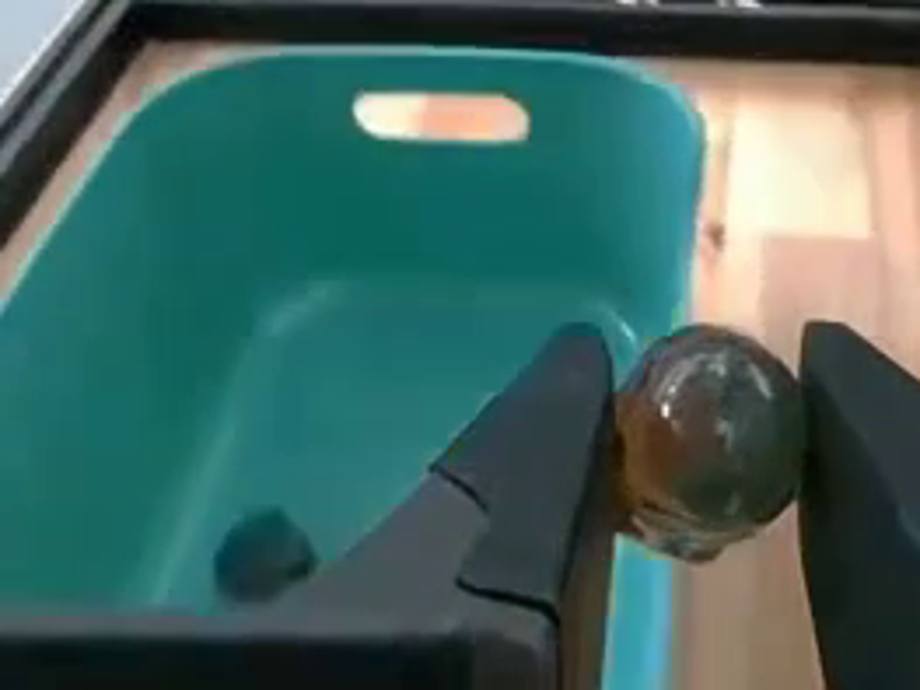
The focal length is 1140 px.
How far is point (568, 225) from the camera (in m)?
0.312
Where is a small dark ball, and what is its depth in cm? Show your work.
Position in the image: (708, 397)
Opposite edges: (711, 327), (711, 555)
Apparent size = 555 - 327 = 228 px
Real size ~ 2.2 cm
Distance = focal length * real size / apparent size = 1140 * 2.2 / 228 = 11.0 cm
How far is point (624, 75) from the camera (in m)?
0.282
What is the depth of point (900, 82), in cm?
40.7
